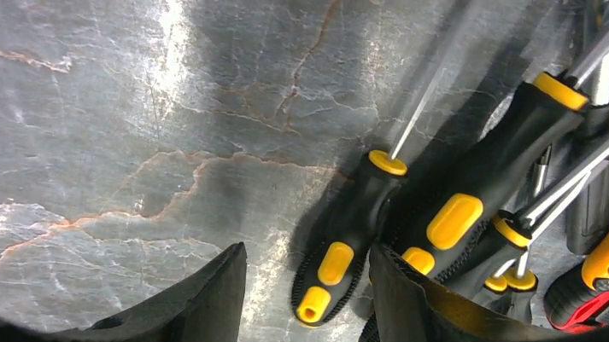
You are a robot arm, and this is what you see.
Would the gripper have to move left or right to meet the largest screwdriver at x=545, y=114?
Right
How far forward along the approach axis does the largest screwdriver at x=545, y=114 sit relative to the gripper's fingertips?
1.0cm
